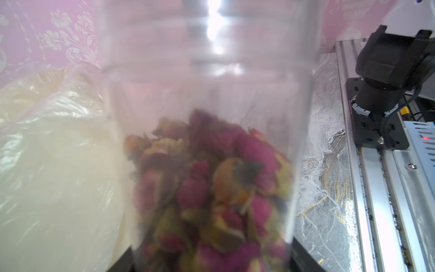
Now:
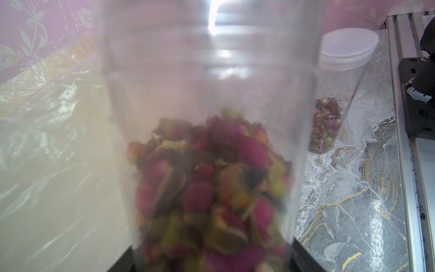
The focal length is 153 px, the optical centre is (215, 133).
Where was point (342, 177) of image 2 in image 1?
[305, 188]
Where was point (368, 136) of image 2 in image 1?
[325, 147]
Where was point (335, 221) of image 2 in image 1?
[301, 231]
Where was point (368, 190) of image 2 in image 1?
[327, 197]
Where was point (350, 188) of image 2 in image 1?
[313, 197]
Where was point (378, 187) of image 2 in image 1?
[335, 194]
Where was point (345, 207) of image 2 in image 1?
[309, 216]
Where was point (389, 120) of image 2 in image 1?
[340, 132]
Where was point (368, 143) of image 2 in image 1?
[325, 154]
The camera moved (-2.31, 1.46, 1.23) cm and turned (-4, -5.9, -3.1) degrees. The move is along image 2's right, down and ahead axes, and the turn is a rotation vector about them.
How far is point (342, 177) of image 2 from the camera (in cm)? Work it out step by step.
In image 1: (305, 188)
Lens distortion: small
With the camera's turn undone = (305, 188) rotated by (4, 5.9, 3.1) degrees = (322, 185)
Parallax in x = 322 - 342 = -20 px
Pixels from centre = 322 - 215 = 107 px
Depth = (focal length × move right - pixels from centre × move ahead) / parallax = (153 × (-2.31) - 107 × 1.23) / (-20) = (-353.43 - 131.61) / (-20) = -485.04 / (-20) = 24.3 cm
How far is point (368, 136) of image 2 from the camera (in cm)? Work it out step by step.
In image 1: (325, 147)
Lens distortion: small
With the camera's turn undone = (325, 147) rotated by (4, 5.9, 3.1) degrees = (349, 144)
Parallax in x = 349 - 368 = -19 px
Pixels from centre = 349 - 215 = 134 px
Depth = (focal length × move right - pixels from centre × move ahead) / parallax = (153 × (-2.31) - 134 × 1.23) / (-19) = (-353.43 - 164.82) / (-19) = -518.25 / (-19) = 27.3 cm
